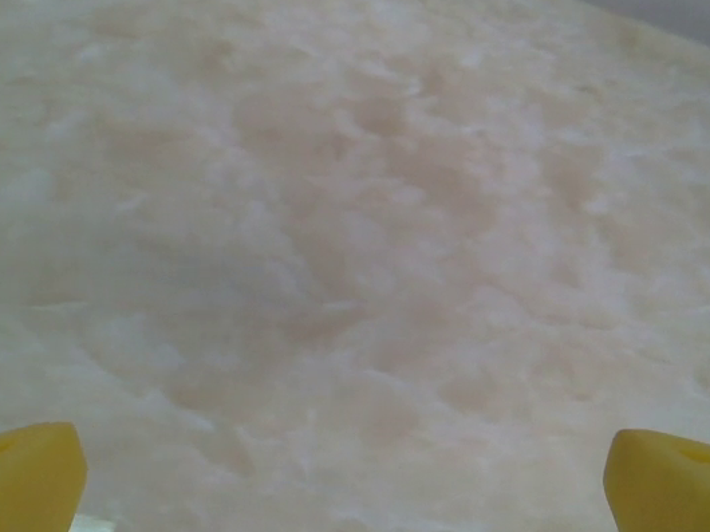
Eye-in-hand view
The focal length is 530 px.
Input: How far is the spot at pixel (x=291, y=125) to the spot at pixel (x=247, y=40)? [centimeters]
Output: Measured in 3D, the distance from the spot at pixel (x=291, y=125) to the spot at pixel (x=247, y=40) is 7.3 cm.
Input: What depth would a depth sensor at the camera report for the spot at pixel (x=247, y=40)? [centimeters]
Output: The spot at pixel (x=247, y=40) sits 33.8 cm from the camera.
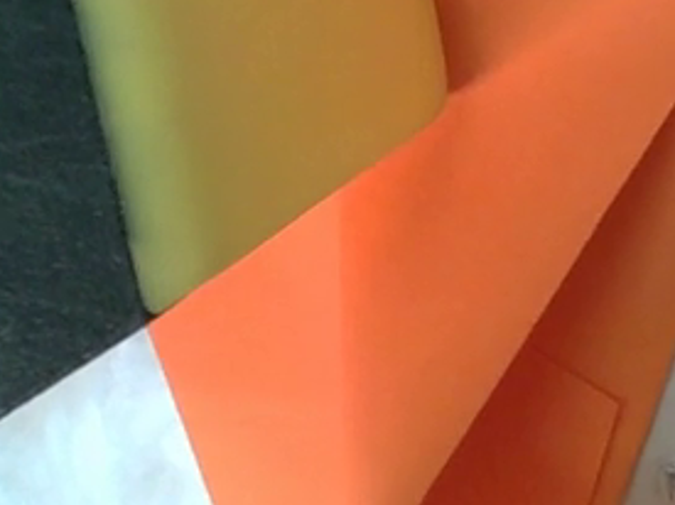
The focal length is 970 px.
Input: How far is the spot at pixel (x=663, y=395) to the spot at pixel (x=570, y=153)? [centimeters]
Output: Measured in 3D, the distance from the spot at pixel (x=663, y=395) to the spot at pixel (x=570, y=153) is 2.4 cm.
Input: What depth would a depth sensor at the camera report for the spot at pixel (x=28, y=231)? [centimeters]
Output: The spot at pixel (x=28, y=231) sits 6.2 cm from the camera.
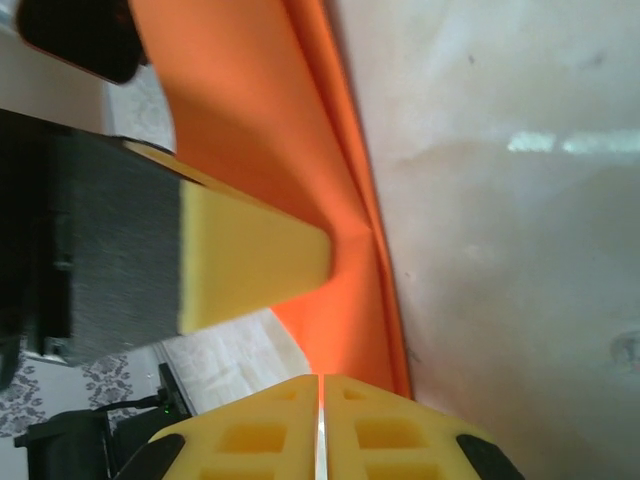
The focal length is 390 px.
Input: How far is the spot at pixel (x=48, y=427) to the spot at pixel (x=306, y=55)? [centimeters]
Output: Measured in 3D, the distance from the spot at pixel (x=48, y=427) to the spot at pixel (x=306, y=55) is 39.6 cm.
Input: What depth would a depth sensor at the camera report for the spot at pixel (x=337, y=153)? [centimeters]
Output: The spot at pixel (x=337, y=153) sits 10.2 cm from the camera.
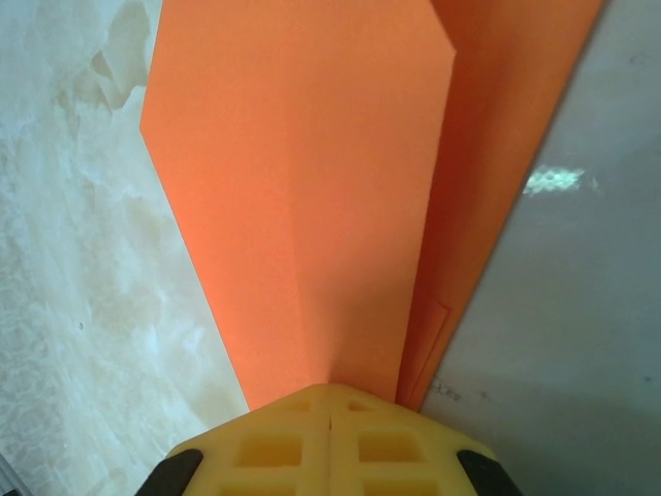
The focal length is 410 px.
Input: How far is the spot at pixel (x=239, y=273) to the spot at pixel (x=471, y=38)? [centimeters]
Output: Measured in 3D, the distance from the spot at pixel (x=239, y=273) to the spot at pixel (x=471, y=38) is 7.5 cm.
Input: What depth would a depth sensor at the camera report for the spot at pixel (x=291, y=162)? [centimeters]
Output: The spot at pixel (x=291, y=162) sits 8.9 cm from the camera.
